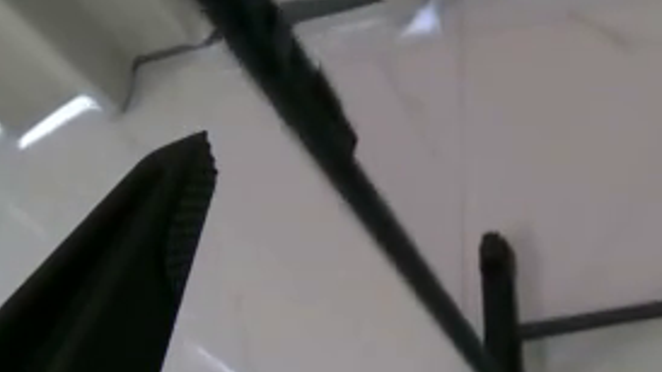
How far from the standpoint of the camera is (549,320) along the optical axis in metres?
0.859

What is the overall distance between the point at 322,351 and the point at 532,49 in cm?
51.0

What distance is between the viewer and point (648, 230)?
0.869 meters

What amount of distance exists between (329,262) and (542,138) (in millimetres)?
321

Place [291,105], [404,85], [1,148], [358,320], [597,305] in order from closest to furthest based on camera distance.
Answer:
[291,105] < [597,305] < [358,320] < [404,85] < [1,148]

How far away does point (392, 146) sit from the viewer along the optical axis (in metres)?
1.106

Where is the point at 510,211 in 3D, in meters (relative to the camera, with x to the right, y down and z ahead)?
(0.226, 0.032, 0.964)

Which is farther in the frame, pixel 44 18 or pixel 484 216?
pixel 44 18

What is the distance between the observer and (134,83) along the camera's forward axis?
4.625 feet

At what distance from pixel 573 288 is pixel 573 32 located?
0.402m

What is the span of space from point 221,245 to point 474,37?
474mm

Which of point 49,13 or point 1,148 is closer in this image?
point 49,13

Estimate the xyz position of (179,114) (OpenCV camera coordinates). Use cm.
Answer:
(-23.8, -11.5, 132.1)

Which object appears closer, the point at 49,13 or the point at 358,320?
the point at 358,320

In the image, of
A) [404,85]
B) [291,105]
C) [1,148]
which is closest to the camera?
[291,105]

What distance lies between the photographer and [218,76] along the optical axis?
1.334m

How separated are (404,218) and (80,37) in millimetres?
638

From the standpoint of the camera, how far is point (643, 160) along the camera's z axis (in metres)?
0.921

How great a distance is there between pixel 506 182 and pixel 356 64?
351 millimetres

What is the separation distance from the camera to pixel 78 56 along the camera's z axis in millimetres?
1320

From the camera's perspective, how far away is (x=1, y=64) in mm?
1341

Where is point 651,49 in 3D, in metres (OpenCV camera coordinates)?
(0.431, -0.184, 1.007)

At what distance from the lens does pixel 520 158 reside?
3.286ft
